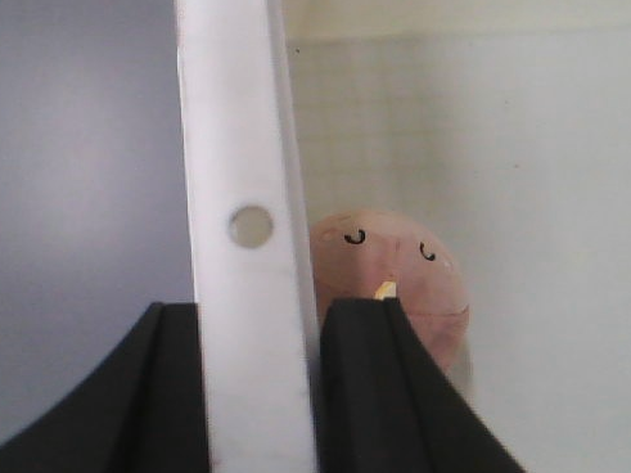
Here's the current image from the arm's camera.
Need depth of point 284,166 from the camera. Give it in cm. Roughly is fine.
10 cm.
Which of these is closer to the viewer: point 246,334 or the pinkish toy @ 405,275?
Point 246,334.
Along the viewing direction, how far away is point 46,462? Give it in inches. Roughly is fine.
3 in.
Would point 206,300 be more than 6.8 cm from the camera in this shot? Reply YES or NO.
YES.
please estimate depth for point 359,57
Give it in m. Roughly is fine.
0.35 m.
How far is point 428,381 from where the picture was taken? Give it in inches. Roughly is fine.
4 in.
